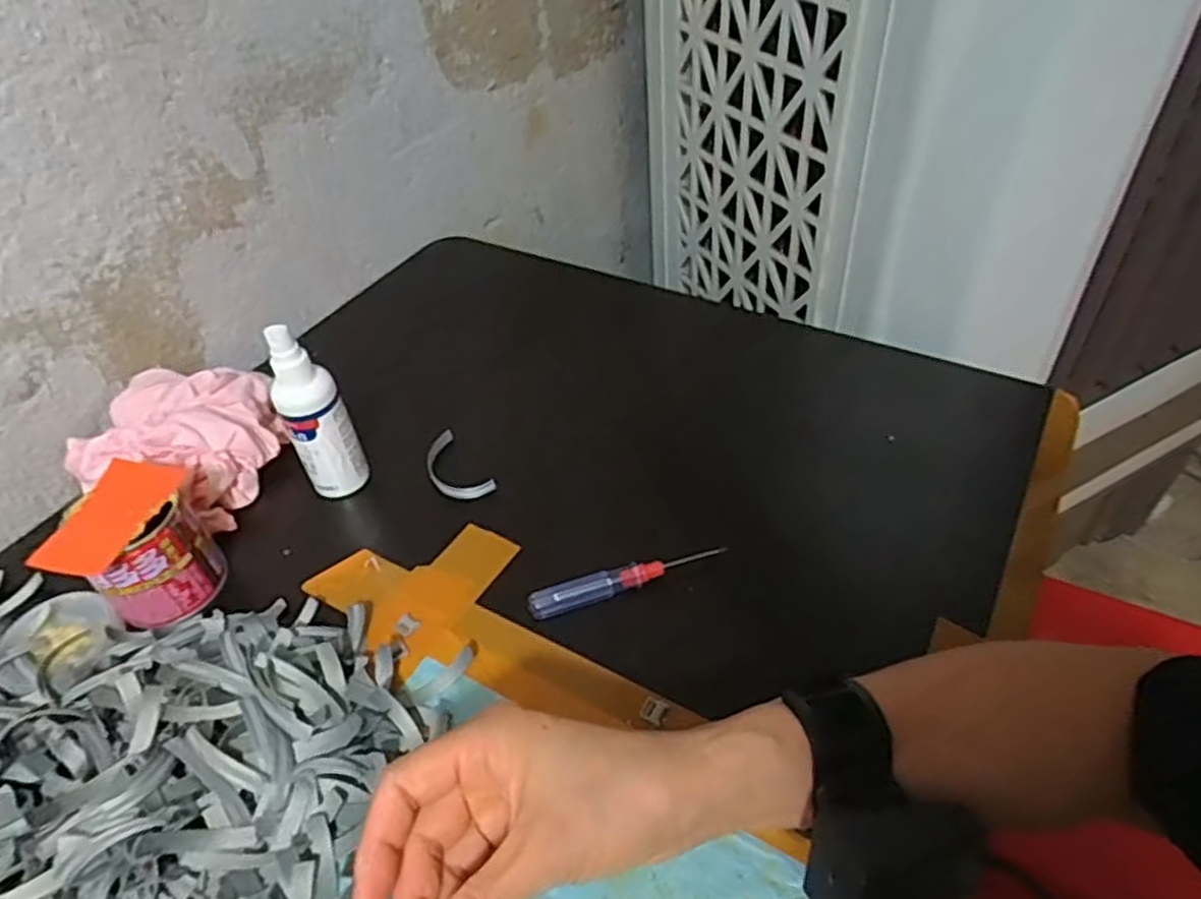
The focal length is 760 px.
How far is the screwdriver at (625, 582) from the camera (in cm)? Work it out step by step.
Edges: (528, 611), (726, 548)
Physical size across the line of sight: about 12.4 cm
Size in pixels = sqrt((726 - 528)^2 + (611 - 548)^2) = 208 px
Distance = focal length * physical size / size in pixels = 760 * 12.4 / 208 = 45.3 cm
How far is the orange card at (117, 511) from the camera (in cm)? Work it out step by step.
Edges: (27, 565), (188, 470)
Physical size across the line of sight: about 10.7 cm
Size in pixels = sqrt((188 - 27)^2 + (565 - 470)^2) = 187 px
Distance = focal length * physical size / size in pixels = 760 * 10.7 / 187 = 43.5 cm
